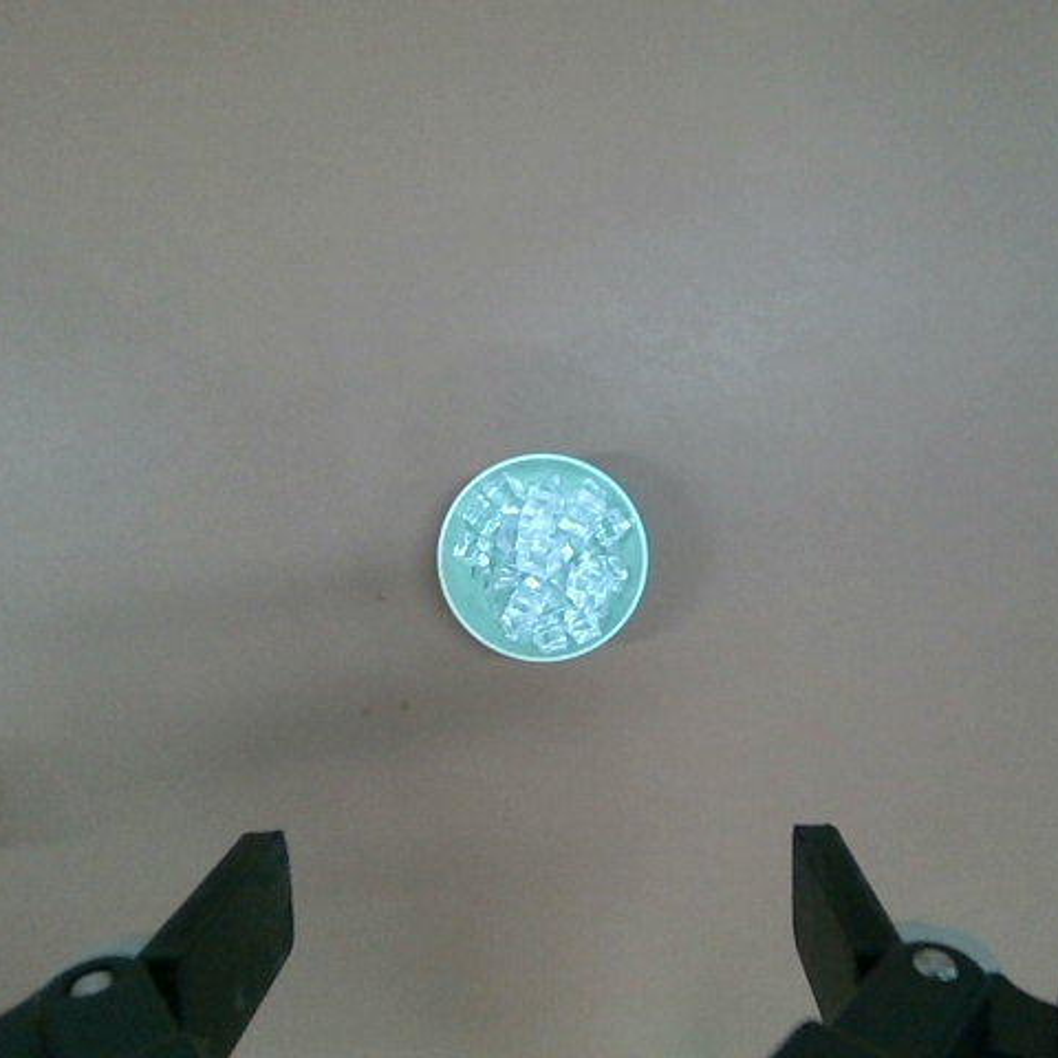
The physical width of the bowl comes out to 14 cm.
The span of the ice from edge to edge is 11 cm.
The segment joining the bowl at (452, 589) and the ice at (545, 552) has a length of 7 cm.
